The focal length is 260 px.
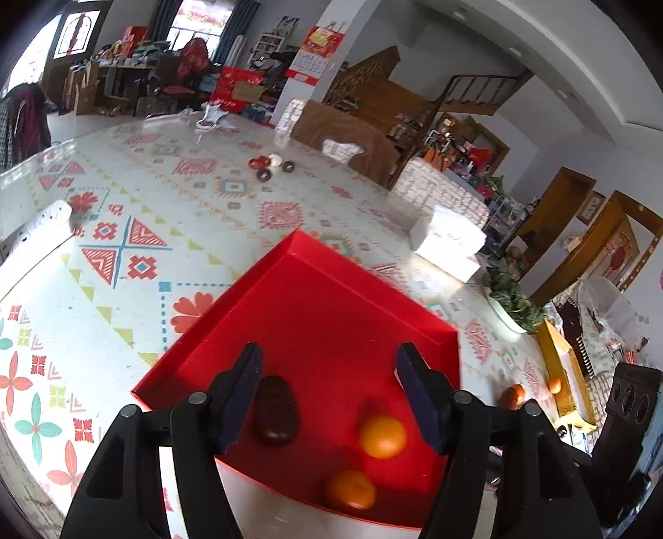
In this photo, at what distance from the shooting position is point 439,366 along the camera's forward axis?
274 mm

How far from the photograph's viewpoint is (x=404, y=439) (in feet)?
0.53

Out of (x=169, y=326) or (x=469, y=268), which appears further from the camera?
(x=469, y=268)

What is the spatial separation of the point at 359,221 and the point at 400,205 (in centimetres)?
26.6

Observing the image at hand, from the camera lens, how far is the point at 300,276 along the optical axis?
28.1 centimetres

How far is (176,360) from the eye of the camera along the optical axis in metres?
0.15

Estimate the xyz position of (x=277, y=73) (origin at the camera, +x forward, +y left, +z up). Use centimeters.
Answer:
(201.1, 56.9, 219.3)

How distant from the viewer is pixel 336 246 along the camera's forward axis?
36.5 cm

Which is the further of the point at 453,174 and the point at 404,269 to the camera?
the point at 453,174

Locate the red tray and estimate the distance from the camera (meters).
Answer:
(314, 290), 0.275 meters

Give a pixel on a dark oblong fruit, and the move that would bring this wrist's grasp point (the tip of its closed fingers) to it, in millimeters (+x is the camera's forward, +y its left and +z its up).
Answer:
(276, 414), offset (12, 34, -50)

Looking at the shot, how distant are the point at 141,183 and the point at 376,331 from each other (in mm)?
374

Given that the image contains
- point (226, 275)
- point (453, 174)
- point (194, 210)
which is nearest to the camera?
point (226, 275)

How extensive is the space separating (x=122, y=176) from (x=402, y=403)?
0.47m

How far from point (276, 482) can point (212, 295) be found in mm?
165

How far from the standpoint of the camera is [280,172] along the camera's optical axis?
1.544 ft

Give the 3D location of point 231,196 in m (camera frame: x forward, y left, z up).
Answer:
(0.341, 0.146, 0.122)

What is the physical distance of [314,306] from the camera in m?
0.26

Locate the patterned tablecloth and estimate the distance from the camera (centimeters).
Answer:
(124, 256), 19.2 centimeters

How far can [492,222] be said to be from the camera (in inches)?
134.68
